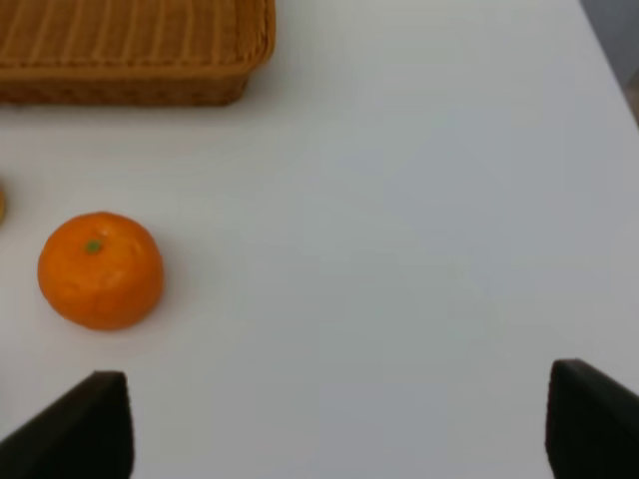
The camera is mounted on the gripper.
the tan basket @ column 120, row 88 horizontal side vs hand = left
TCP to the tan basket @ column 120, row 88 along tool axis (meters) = 0.366
